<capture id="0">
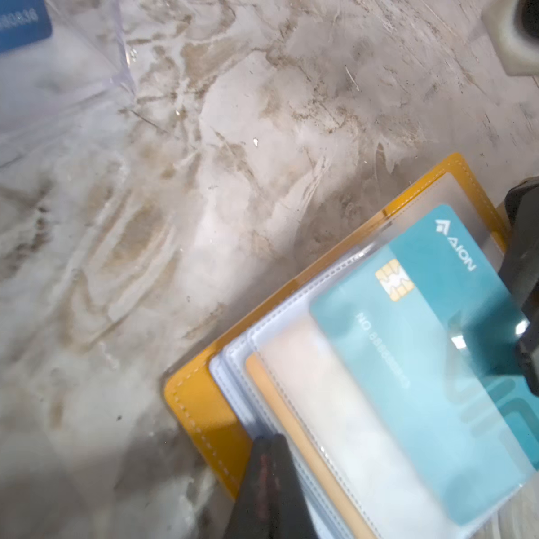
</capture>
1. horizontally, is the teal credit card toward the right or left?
Right.
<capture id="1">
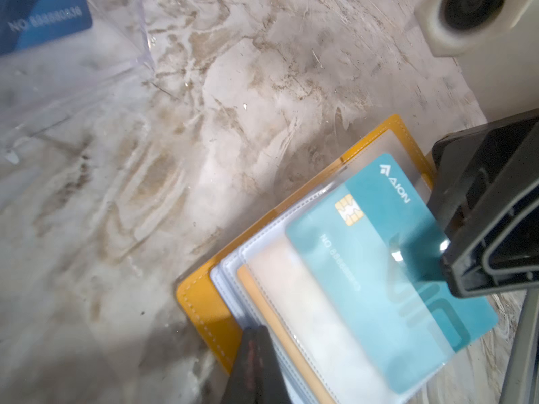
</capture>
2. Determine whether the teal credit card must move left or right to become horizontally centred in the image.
Left.
